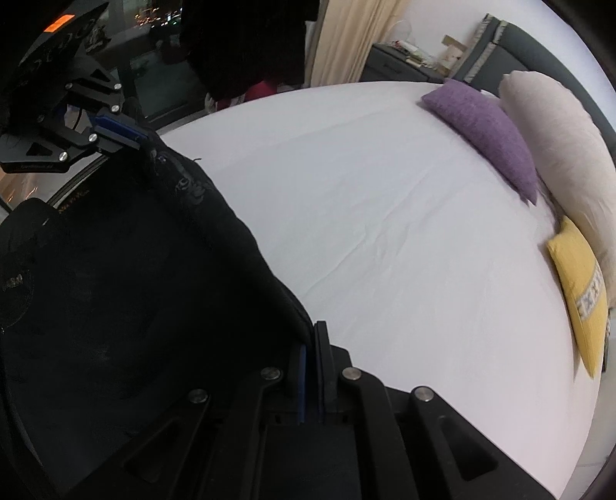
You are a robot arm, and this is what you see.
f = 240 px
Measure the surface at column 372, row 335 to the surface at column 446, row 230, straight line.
Around 197 mm.
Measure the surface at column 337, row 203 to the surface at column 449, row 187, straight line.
Around 226 mm.
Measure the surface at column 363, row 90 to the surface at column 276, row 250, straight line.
Around 436 mm.
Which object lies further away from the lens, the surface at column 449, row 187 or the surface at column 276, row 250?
The surface at column 449, row 187.
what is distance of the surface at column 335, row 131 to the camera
Around 335 mm.
